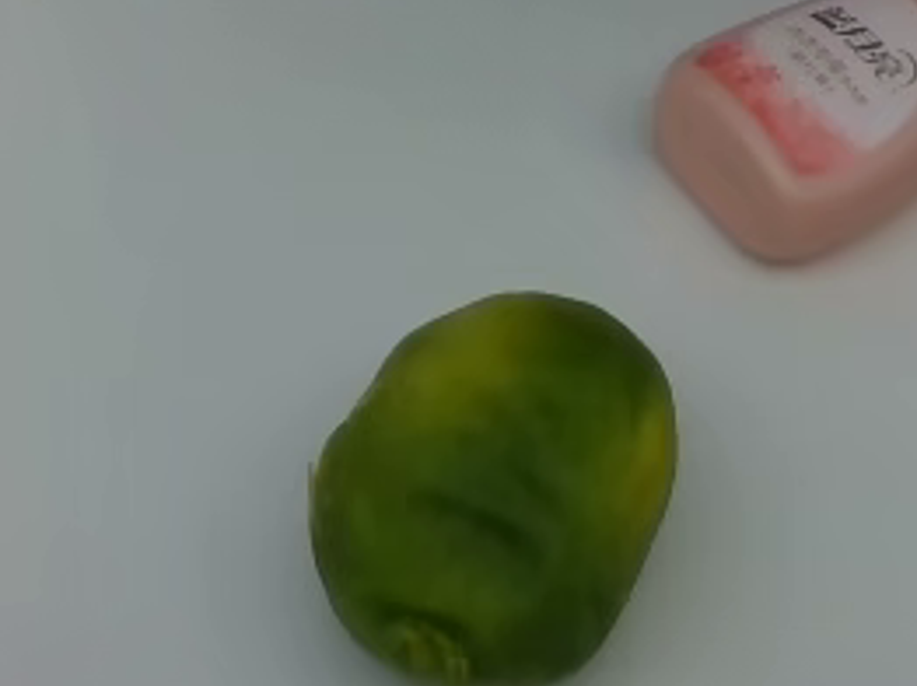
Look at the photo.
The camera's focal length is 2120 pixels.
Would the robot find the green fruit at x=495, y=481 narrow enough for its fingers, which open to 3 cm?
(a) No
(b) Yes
a
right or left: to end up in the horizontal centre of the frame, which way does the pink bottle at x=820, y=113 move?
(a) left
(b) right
a
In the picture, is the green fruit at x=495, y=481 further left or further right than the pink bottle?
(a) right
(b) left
b
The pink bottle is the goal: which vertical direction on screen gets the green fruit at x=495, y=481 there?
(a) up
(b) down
a
